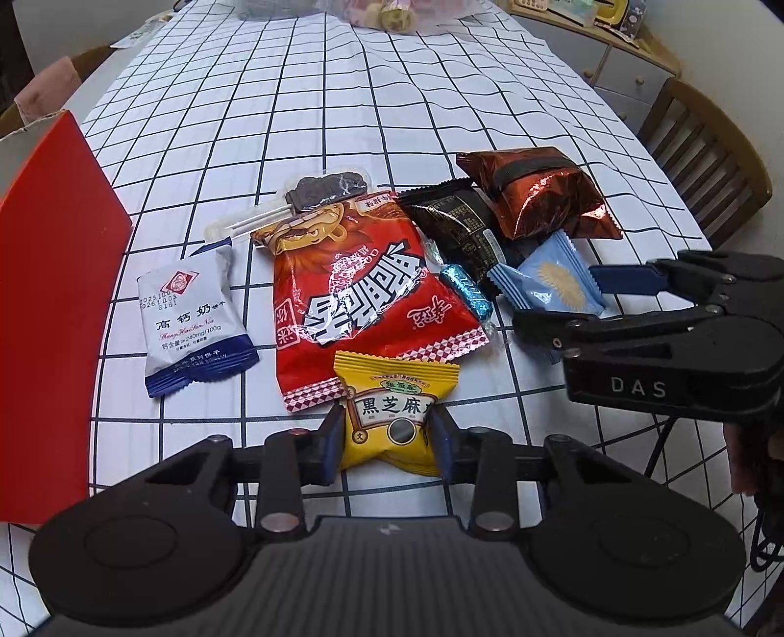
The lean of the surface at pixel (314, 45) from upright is 90°.
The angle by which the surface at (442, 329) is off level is 37°.
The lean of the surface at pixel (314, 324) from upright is 82°.
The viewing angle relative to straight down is 27°.
